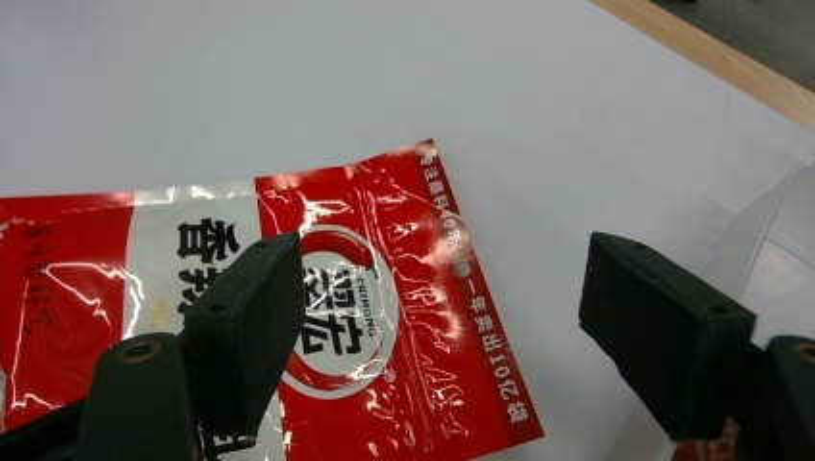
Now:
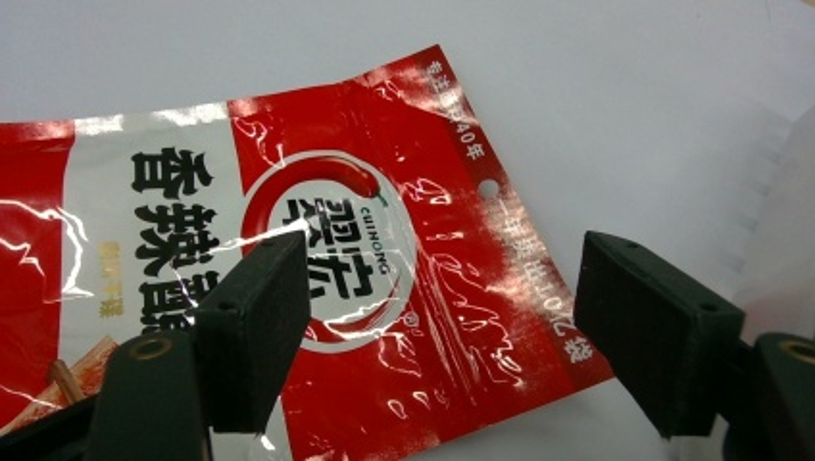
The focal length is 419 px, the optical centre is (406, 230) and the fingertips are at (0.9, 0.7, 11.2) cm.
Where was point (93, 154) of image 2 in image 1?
[149, 223]
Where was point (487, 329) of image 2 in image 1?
[448, 388]
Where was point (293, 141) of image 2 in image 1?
[306, 216]
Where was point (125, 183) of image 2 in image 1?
[173, 249]
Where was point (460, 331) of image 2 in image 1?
[427, 388]
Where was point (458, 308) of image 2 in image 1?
[427, 369]
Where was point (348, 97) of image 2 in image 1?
[354, 179]
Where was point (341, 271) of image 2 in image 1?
[337, 331]
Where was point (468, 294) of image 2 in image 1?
[437, 358]
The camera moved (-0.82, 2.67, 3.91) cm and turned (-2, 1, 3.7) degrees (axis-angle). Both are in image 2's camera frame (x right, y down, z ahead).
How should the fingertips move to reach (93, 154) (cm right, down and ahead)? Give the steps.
Match in image 1: (149, 223)
Lens distortion: small
With the camera's turn undone = (149, 223) rotated by (2, -1, -3.7) degrees = (138, 225)
Shift in y = 225 - 154 = 71 px
Pixels from centre = 225 - 230 = -5 px
Depth = (focal length * move down - pixels from centre * move ahead) / shift = (419 * 2.67 - (-5) * 3.91) / 71 = (1118.73 - (-19.55)) / 71 = 1138.28 / 71 = 16.0 cm
Right of the camera ~ -12.1 cm
Down from the camera ~ -2.9 cm
From the fingertips = (right, down, depth) - fingertips = (-12.1, -2.9, 16.0) - (0.9, 0.7, 11.2) = (-13.0, -3.6, 4.8) cm
Would the fingertips close on that exact spot? no
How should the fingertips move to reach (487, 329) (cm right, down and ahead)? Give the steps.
Match in image 1: (448, 388)
Lens distortion: small
With the camera's turn undone = (448, 388) rotated by (2, -1, -3.7) degrees = (450, 369)
Shift in y = 369 - 329 = 40 px
Pixels from centre = 369 - 230 = 139 px
Depth = (focal length * move down - pixels from centre * move ahead) / shift = (419 * 2.67 - 139 * 3.91) / 40 = (1118.73 - 543.49) / 40 = 575.24 / 40 = 14.4 cm
Right of the camera = (x - centre x) * depth / focal length = (487 - 406) * 14.4 / 419 = 2.8 cm
Down from the camera = (y - centre y) * depth / focal length = (329 - 230) * 14.4 / 419 = 3.4 cm
From the fingertips = (right, down, depth) - fingertips = (2.8, 3.4, 14.4) - (0.9, 0.7, 11.2) = (1.9, 2.7, 3.2) cm
Would the fingertips close on that exact spot? no
